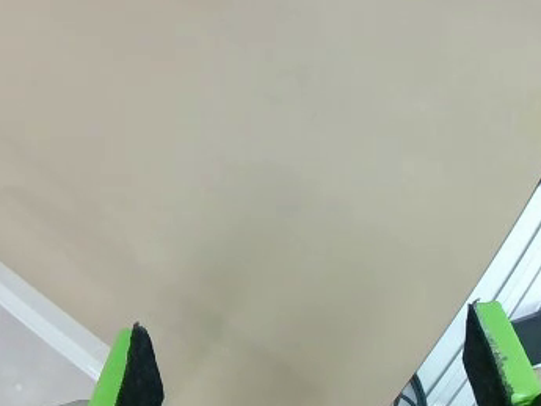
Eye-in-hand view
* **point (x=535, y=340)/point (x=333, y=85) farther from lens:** point (x=535, y=340)
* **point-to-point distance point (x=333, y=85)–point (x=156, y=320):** 24.0 cm
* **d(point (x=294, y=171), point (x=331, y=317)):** 12.3 cm
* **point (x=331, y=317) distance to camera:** 45.7 cm
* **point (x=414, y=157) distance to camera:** 45.6 cm
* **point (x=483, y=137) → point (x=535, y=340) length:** 28.6 cm
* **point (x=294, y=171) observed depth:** 45.3 cm
